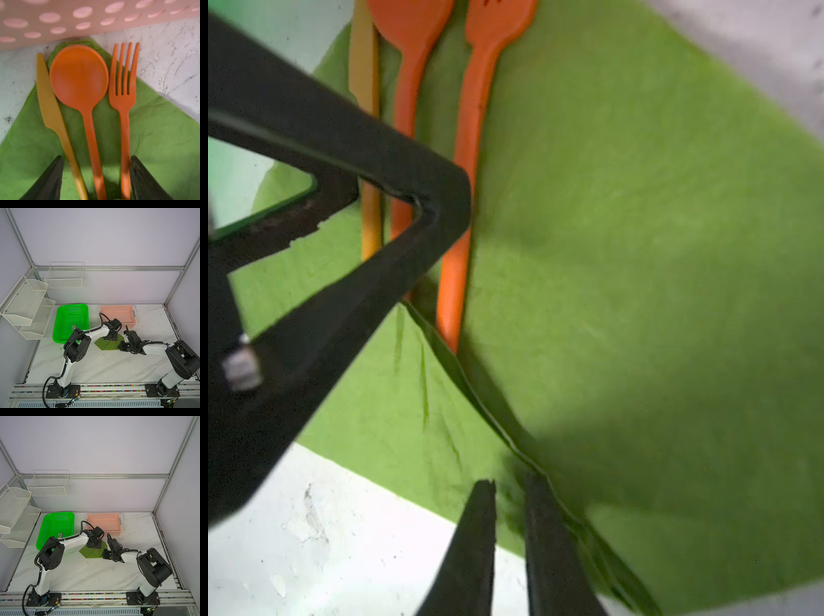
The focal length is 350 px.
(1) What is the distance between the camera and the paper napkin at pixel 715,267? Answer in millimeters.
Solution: ~71 millimeters
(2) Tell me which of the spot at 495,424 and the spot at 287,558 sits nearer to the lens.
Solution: The spot at 495,424
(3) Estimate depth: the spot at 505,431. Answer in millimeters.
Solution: ~98 millimeters
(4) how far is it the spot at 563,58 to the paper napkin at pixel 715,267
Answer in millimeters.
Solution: ~59 millimeters
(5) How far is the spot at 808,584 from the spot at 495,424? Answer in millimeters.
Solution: ~71 millimeters
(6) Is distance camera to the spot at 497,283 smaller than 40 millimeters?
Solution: No
